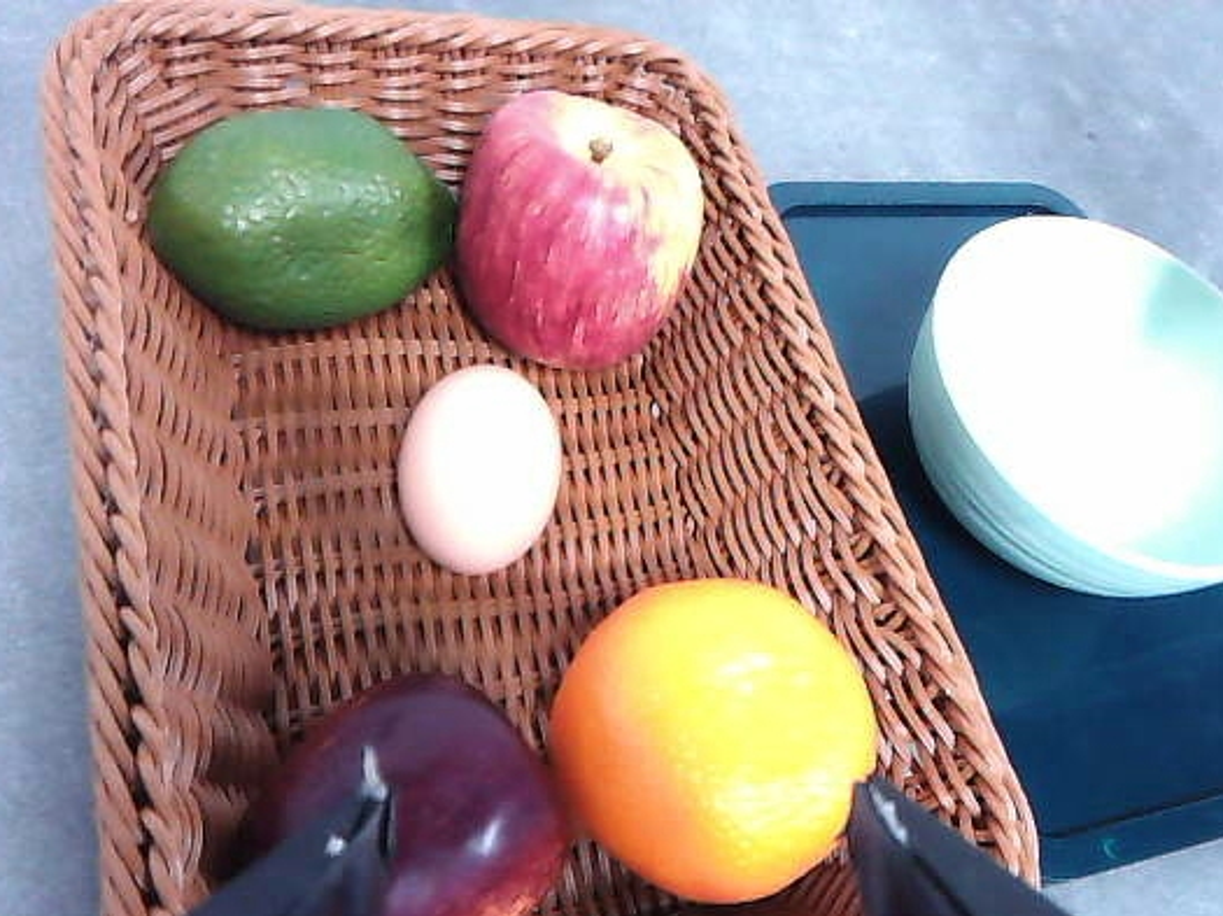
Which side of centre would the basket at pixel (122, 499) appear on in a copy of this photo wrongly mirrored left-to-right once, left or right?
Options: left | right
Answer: right
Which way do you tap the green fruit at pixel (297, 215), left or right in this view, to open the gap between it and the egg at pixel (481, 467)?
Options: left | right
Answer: left
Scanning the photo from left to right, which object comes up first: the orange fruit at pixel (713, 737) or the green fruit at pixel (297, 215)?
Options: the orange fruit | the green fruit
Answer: the green fruit
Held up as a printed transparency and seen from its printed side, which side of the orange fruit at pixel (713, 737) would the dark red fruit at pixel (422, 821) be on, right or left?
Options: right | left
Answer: left
